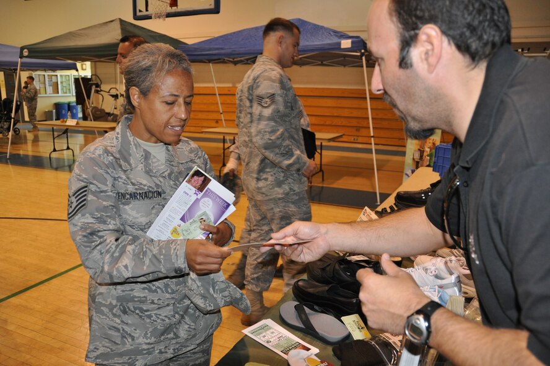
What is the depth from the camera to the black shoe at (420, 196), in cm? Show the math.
Edges: (395, 196), (440, 182)
Physical size across the view ≈ 32.2 cm
Apparent size = √((440 - 395)² + (196 - 182)²) = 47 px
Focal length ≈ 420 px
Distance = focal length × physical size / apparent size = 420 × 32.2 / 47 = 287.7 cm
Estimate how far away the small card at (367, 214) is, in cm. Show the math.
Edges: (357, 218), (378, 218)
Physical size across the view ≈ 12.1 cm
Apparent size = 378 - 357 = 21 px
Distance = focal length × physical size / apparent size = 420 × 12.1 / 21 = 242.0 cm
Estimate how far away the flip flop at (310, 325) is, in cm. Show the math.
Edges: (279, 307), (347, 338)
Physical size across the view ≈ 29.9 cm
Apparent size = √((347 - 279)² + (338 - 307)²) = 75 px
Distance = focal length × physical size / apparent size = 420 × 29.9 / 75 = 167.4 cm
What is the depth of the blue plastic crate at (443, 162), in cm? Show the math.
Edges: (444, 143), (440, 177)
Physical size across the view ≈ 30.7 cm
Apparent size = √((444 - 440)² + (177 - 143)²) = 34 px
Distance = focal length × physical size / apparent size = 420 × 30.7 / 34 = 379.2 cm
